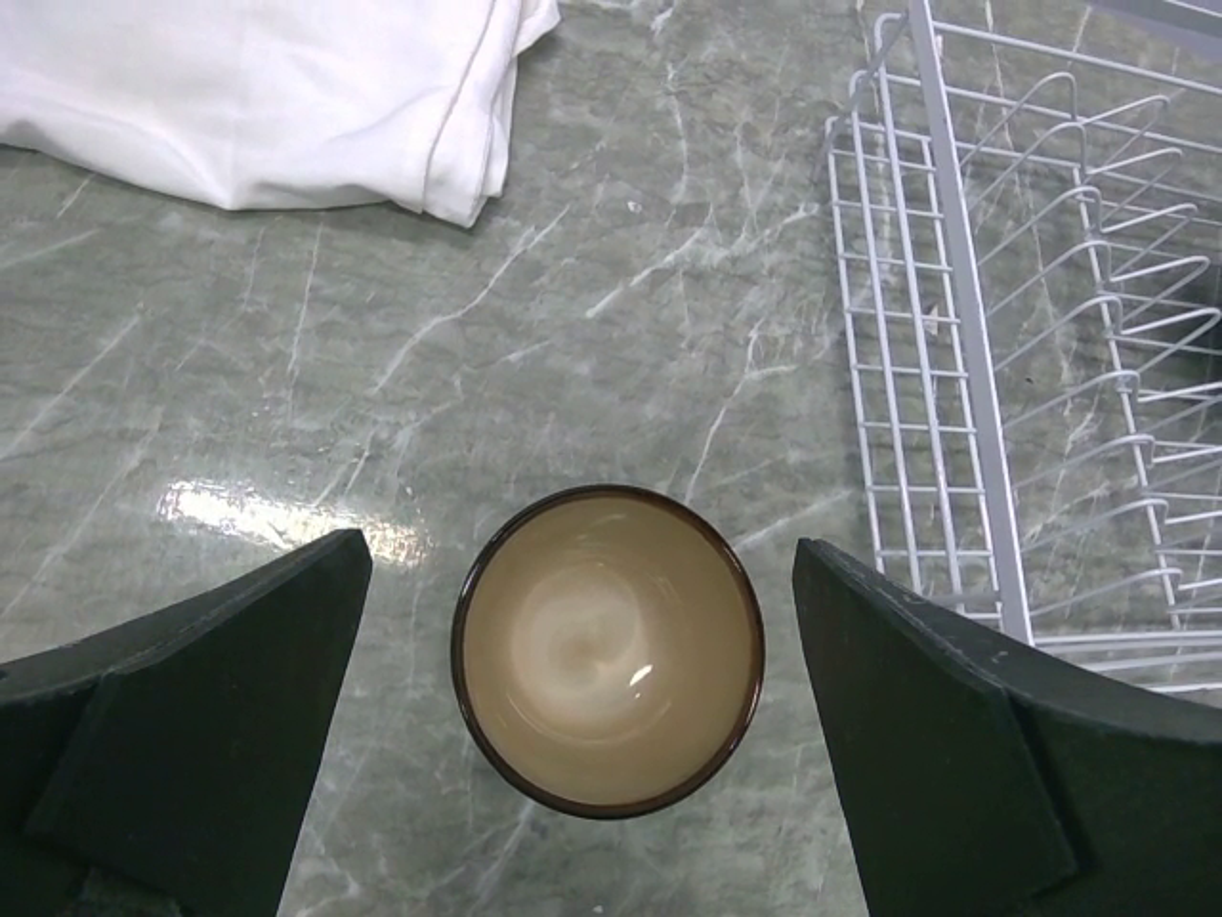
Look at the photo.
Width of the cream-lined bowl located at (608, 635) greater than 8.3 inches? no
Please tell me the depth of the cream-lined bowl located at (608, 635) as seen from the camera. approx. 31.5 centimetres
